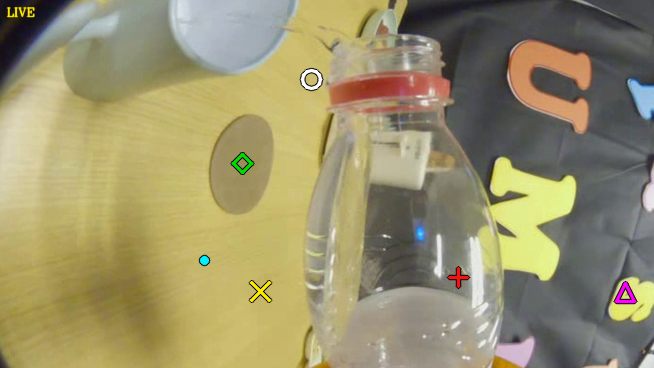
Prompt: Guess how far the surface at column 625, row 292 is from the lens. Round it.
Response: 20in

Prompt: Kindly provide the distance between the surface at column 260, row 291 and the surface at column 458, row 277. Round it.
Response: 12in

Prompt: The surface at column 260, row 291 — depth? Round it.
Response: 13in

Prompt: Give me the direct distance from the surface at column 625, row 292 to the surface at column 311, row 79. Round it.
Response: 41in

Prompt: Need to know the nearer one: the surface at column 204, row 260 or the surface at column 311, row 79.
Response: The surface at column 204, row 260

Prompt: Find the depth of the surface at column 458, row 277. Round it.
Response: 3in

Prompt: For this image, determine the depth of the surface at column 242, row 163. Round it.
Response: 11in

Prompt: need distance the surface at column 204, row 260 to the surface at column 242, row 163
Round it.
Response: 4in

